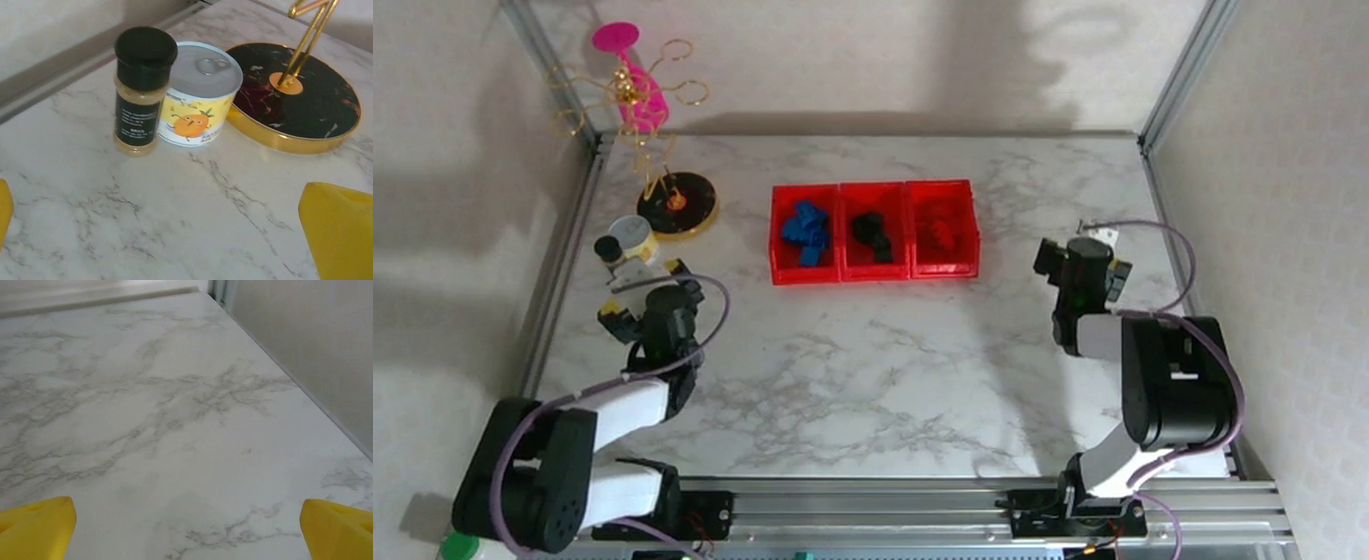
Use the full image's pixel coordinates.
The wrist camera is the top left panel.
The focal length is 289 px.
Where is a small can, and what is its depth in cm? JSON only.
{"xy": [201, 95], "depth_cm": 21.9}
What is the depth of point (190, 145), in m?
0.259
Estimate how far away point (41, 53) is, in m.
0.342
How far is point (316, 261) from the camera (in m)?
0.087
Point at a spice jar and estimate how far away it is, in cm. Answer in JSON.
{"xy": [142, 88], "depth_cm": 19.0}
